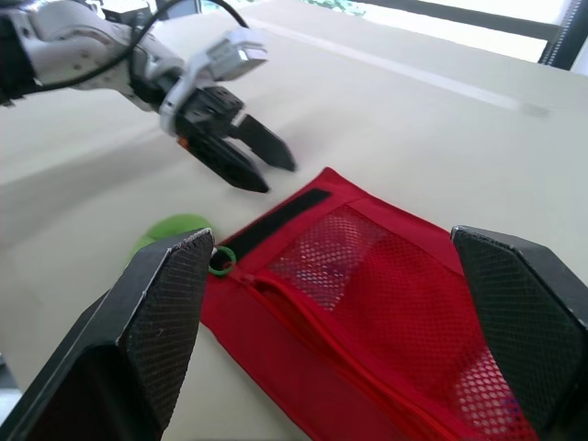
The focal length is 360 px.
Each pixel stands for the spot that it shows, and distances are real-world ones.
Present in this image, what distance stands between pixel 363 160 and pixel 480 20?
1.927 feet

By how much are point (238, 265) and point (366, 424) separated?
5.25 inches

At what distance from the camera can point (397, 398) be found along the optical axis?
192 millimetres

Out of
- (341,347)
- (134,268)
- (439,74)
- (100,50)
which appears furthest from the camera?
(439,74)

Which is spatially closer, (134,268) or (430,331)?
(134,268)

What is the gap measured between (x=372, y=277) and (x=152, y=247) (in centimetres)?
19.9

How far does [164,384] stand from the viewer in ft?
0.224

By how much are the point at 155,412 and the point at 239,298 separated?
0.598 feet

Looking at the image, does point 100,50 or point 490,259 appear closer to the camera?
point 490,259

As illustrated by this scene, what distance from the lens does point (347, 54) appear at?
585 mm

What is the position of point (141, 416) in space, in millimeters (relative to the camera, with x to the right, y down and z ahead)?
(-28, 35, 64)

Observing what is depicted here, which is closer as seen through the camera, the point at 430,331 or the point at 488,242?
the point at 488,242

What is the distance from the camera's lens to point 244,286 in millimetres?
252

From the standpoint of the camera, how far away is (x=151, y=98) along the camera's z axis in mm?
329

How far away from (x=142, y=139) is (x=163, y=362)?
37.8 cm

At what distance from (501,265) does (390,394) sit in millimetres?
143

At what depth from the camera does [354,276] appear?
0.841 feet

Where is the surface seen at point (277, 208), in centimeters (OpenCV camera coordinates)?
(-1.6, -1.1, 31.5)

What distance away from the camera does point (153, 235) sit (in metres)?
0.289

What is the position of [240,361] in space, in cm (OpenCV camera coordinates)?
(-3.4, 8.6, 22.0)

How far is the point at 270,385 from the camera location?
0.687 ft

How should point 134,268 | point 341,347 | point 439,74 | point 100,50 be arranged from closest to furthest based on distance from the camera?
point 134,268
point 341,347
point 100,50
point 439,74

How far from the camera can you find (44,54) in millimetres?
273
